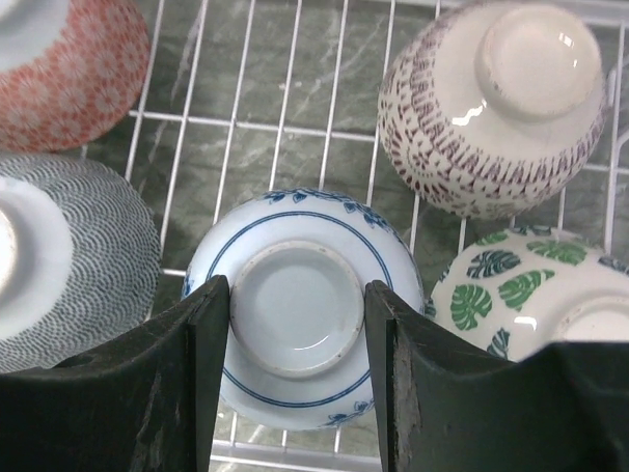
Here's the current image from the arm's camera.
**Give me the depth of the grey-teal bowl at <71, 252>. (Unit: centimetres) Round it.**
Approximately 17 centimetres.

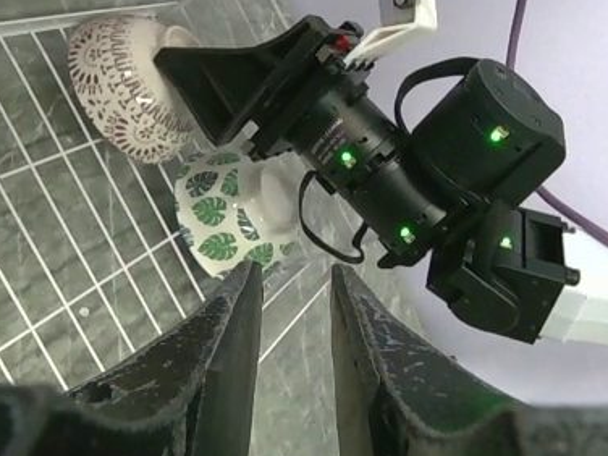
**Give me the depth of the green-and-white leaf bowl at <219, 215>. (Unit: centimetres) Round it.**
Approximately 46 centimetres.

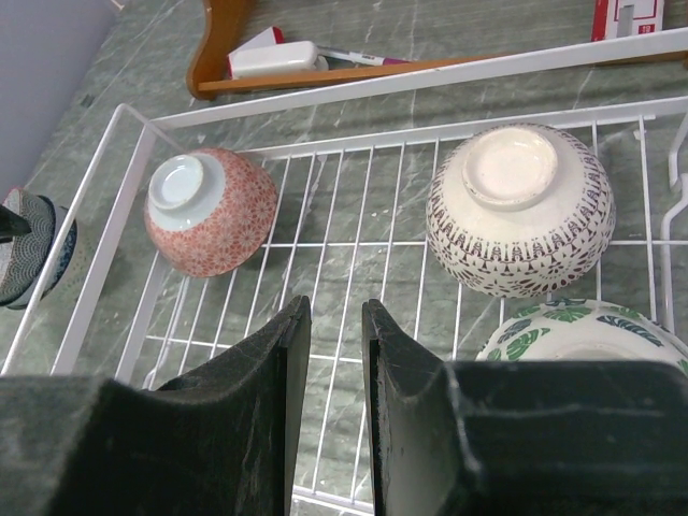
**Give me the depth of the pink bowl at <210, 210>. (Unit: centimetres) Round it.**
Approximately 32 centimetres.

